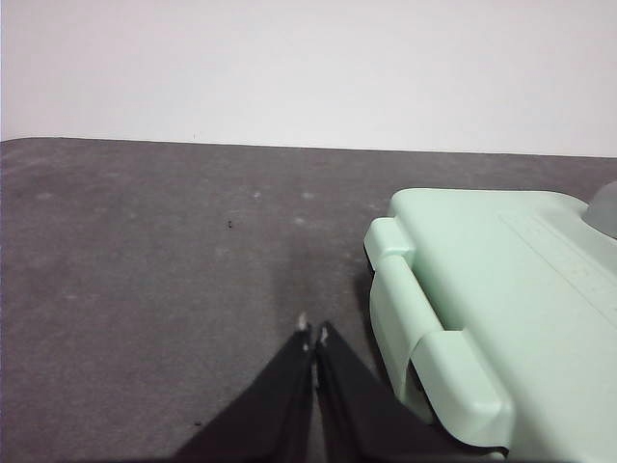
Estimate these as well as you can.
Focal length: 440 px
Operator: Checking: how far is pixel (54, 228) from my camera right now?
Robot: 428 mm
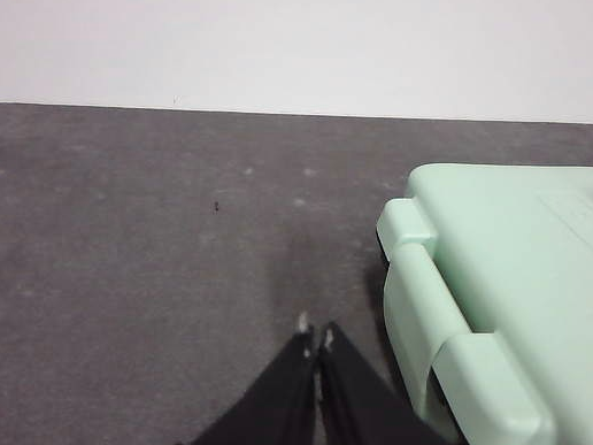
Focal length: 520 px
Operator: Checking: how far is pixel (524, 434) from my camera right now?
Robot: 174 mm
